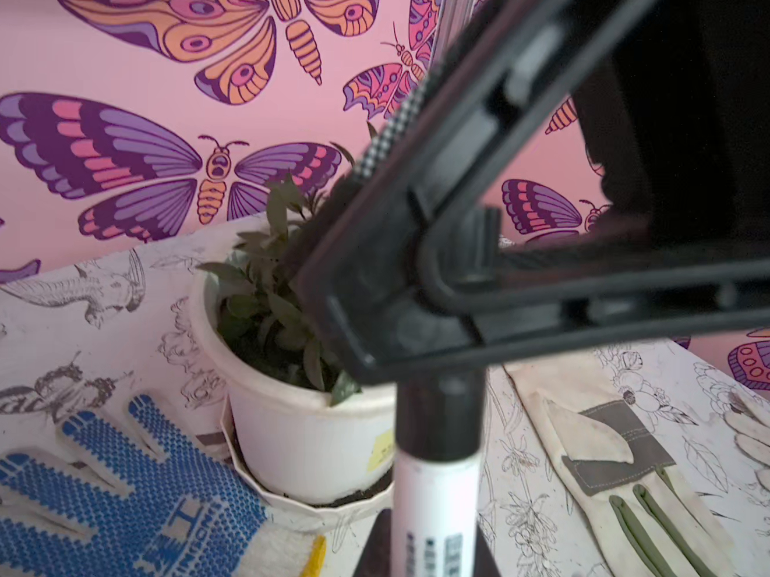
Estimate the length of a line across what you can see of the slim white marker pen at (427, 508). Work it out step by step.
Real span ≈ 1.3 cm
Opposite edges: (393, 506), (476, 511)
Apparent span = √((476 − 393)² + (511 − 506)²) = 83 px
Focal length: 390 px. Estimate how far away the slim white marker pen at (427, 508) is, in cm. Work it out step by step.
Distance = focal length × real span ÷ apparent span = 390 × 1.3 ÷ 83 = 6.1 cm
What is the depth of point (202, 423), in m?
0.315
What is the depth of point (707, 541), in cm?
33.6
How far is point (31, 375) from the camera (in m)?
0.308
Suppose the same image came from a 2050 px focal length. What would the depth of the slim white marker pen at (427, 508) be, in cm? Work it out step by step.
Distance = focal length × real span ÷ apparent span = 2050 × 1.3 ÷ 83 = 32.1 cm
